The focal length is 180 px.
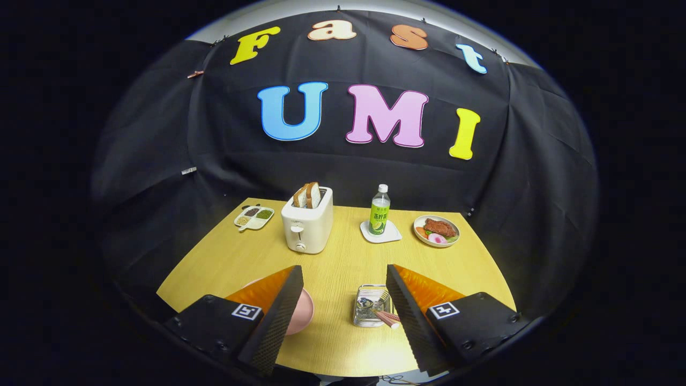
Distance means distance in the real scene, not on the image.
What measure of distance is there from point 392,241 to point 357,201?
0.36 m

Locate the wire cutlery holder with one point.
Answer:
[370, 305]

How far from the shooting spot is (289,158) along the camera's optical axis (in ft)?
2.65

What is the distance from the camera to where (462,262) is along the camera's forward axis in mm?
476

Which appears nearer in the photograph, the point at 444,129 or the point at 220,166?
the point at 444,129

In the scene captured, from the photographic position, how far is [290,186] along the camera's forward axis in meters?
0.88

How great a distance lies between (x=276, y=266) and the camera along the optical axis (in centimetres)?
47.0

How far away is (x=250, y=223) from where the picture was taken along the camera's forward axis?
26.01 inches

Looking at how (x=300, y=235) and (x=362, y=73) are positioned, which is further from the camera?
(x=362, y=73)

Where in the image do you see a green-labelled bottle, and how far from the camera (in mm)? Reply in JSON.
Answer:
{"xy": [379, 211], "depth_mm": 585}

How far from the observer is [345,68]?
1.876ft

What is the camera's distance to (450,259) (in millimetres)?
501

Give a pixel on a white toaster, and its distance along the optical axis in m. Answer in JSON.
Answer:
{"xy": [306, 227], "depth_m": 0.483}

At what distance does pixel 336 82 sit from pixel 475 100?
0.71 metres

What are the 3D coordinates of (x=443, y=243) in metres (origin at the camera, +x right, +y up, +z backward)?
(0.355, -0.183, -0.569)

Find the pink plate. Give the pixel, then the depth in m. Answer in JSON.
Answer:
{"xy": [301, 313], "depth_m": 0.318}

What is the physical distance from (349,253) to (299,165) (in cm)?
53.9

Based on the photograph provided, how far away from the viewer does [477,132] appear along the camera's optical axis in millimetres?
675

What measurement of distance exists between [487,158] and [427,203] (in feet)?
1.59

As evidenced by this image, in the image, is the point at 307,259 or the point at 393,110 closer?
the point at 307,259

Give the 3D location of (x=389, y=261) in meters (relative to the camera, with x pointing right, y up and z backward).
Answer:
(0.130, -0.223, -0.512)

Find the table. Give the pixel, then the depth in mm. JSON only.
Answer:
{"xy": [343, 257], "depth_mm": 534}

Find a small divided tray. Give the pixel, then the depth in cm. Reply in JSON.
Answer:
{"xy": [254, 217], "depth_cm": 70.3}
